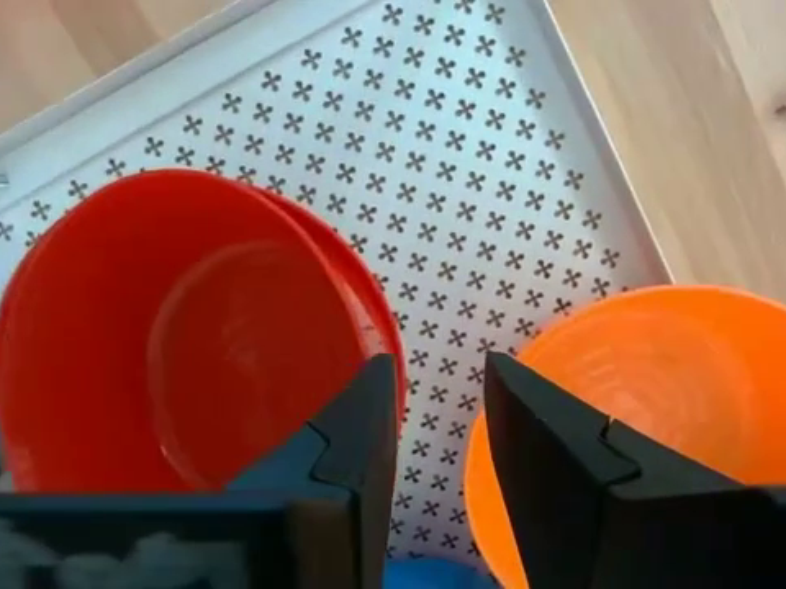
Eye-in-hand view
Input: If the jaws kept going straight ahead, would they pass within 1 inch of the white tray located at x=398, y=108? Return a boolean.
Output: false
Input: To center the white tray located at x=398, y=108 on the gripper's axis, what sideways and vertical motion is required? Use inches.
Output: The in-plane displacement from the gripper axis to the white tray located at x=398, y=108 amounts to 0.5 inches left and 2.0 inches up.
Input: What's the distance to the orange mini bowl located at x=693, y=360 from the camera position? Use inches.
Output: I'd say 7.5 inches.
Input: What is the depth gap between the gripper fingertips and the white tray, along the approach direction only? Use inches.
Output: It's 4.0 inches.
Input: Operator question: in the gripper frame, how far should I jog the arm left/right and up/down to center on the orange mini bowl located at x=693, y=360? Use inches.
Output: It's 3.7 inches right and 1.4 inches down in the gripper's frame.
